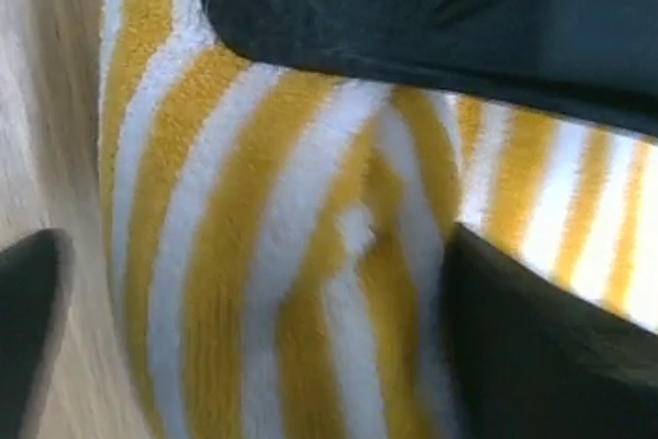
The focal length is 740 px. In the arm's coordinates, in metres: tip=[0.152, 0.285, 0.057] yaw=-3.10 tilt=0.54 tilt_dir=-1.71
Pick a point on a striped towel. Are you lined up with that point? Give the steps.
Striped towel: pixel (285, 206)
Spot straight below the gripper: (249, 243)
Offset right in the picture ≈ 0.005 m
Offset up in the picture ≈ 0.018 m
Picture right, in the arm's axes = (cos(yaw), sin(yaw)) = (cos(-3.10), sin(-3.10)) = (-0.999, -0.042)
Picture up, in the arm's axes = (-sin(yaw), cos(yaw)) = (0.042, -0.999)
Move = offset right × picture right + offset up × picture up = 0.005 × (-0.999, -0.042) + 0.018 × (0.042, -0.999) = (-0.004, -0.018) m
New position = tip + move = (0.152, 0.285) + (-0.004, -0.018) = (0.148, 0.267) m
Distance to move = √((-0.004)² + (-0.018)²) = 0.018 m
Lined up (within 0.02 m)? 0.018 < 0.02, so yes
